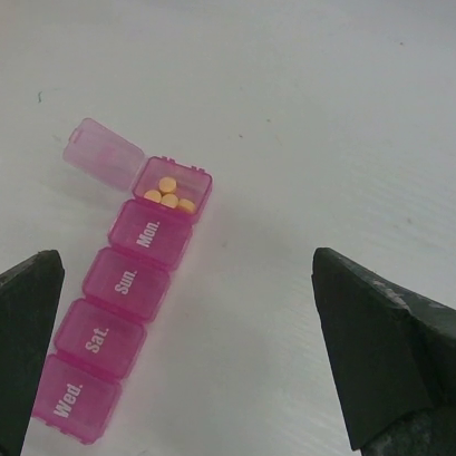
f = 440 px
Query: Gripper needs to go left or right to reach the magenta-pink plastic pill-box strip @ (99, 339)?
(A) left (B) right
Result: A
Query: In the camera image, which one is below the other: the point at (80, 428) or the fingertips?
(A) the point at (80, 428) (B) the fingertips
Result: A
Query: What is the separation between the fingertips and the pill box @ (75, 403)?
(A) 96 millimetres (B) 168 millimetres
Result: A
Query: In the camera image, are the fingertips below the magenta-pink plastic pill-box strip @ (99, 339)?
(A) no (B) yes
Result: A
